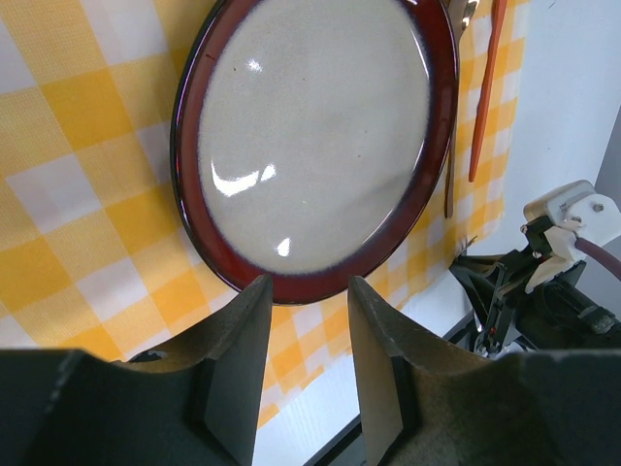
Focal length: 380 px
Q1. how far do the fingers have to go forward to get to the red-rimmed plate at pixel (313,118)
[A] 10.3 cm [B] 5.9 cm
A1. [A]

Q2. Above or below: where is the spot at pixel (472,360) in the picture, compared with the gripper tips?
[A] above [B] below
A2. [B]

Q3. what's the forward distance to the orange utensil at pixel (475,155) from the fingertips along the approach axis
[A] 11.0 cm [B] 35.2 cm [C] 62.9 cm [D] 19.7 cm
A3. [D]

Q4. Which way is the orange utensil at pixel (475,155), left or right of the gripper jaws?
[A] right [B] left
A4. [A]

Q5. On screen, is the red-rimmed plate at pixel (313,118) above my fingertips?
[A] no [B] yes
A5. [B]

